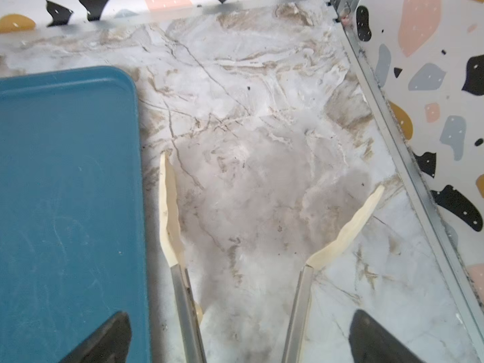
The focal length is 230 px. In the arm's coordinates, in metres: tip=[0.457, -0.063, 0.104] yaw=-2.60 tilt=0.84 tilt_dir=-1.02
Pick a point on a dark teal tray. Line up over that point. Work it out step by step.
Dark teal tray: pixel (34, 249)
Spot straight below the gripper: (238, 307)
Error right in the image ≈ -0.159 m
Error up in the image ≈ 0.040 m
Image right, in the arm's axes = (cos(yaw), sin(yaw)) = (cos(-2.60), sin(-2.60)) = (-0.857, -0.516)
Image up, in the arm's axes = (-sin(yaw), cos(yaw)) = (0.516, -0.857)
Move = error right × image right + error up × image up = -0.159 × (-0.857, -0.516) + 0.040 × (0.516, -0.857) = (0.157, 0.048) m
Target = tip + move = (0.457, -0.063) + (0.157, 0.048) = (0.614, -0.015) m
Distance to move = √(0.157² + 0.048²) = 0.164 m
Already lined up (within 0.02 m)? 0.164 ≥ 0.02, so no
